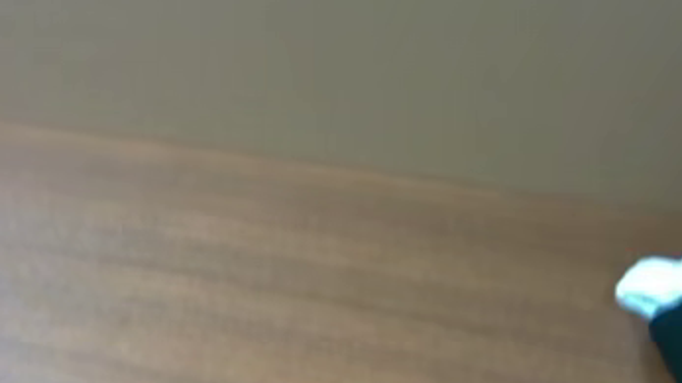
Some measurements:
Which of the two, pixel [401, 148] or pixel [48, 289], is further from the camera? Pixel [401, 148].
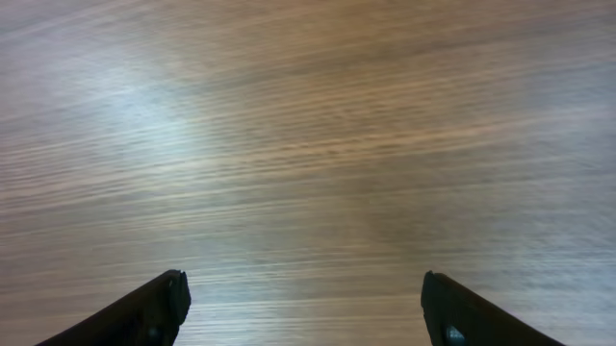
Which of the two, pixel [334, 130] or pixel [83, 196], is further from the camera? Pixel [83, 196].
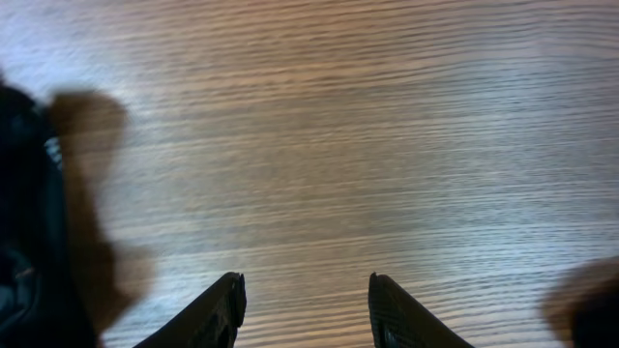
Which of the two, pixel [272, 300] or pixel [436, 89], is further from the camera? Pixel [272, 300].
